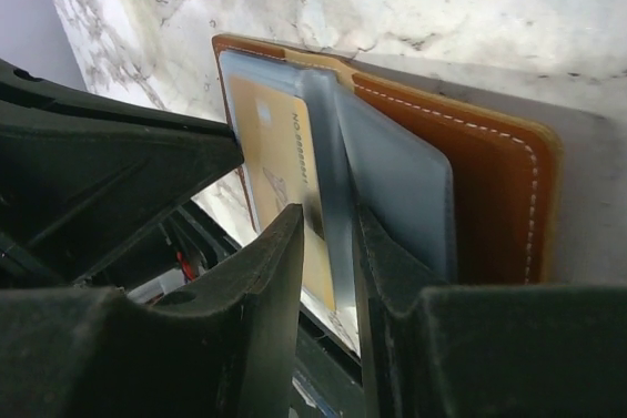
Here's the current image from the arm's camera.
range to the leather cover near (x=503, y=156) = 9 centimetres
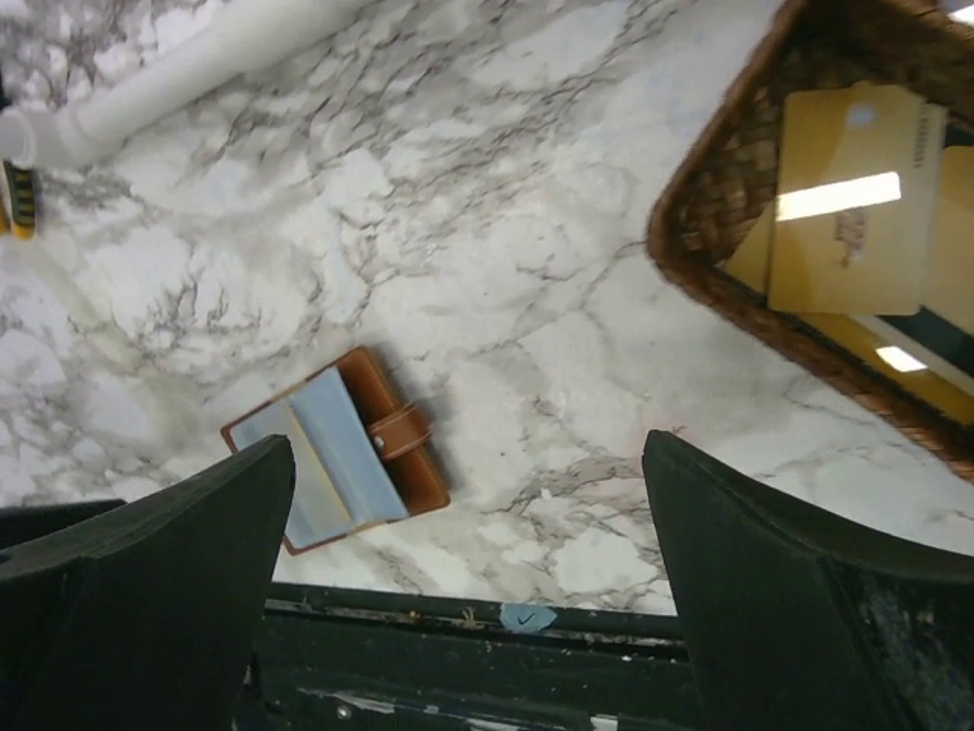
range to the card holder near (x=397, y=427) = 32 centimetres
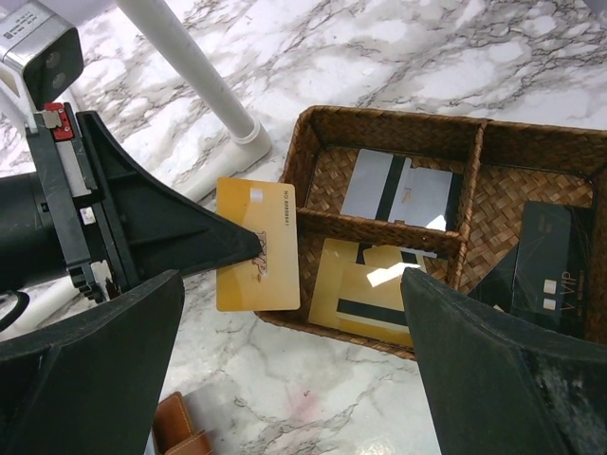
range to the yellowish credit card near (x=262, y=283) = 23 centimetres
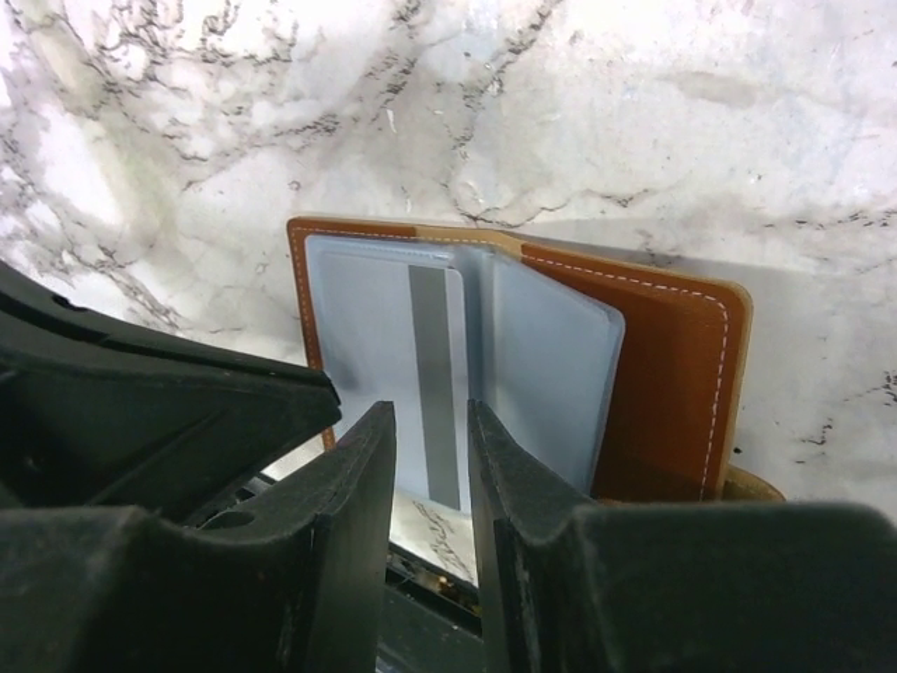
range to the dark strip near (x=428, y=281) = 16 centimetres
